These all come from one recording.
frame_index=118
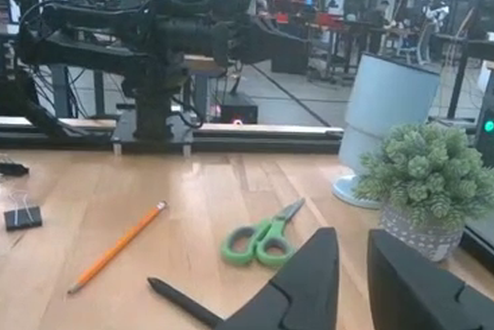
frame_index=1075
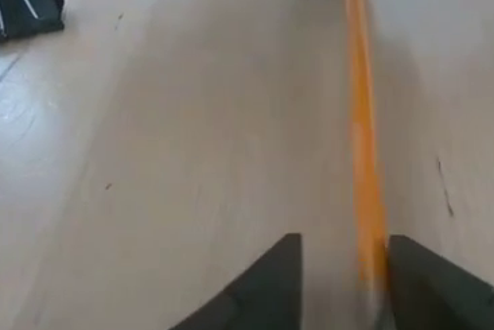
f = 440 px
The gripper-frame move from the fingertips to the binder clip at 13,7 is 13.9 centimeters to the left, 6.3 centimeters up and 10.9 centimeters forward.
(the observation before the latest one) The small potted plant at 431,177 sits 33.9 centimeters from the gripper's fingertips.
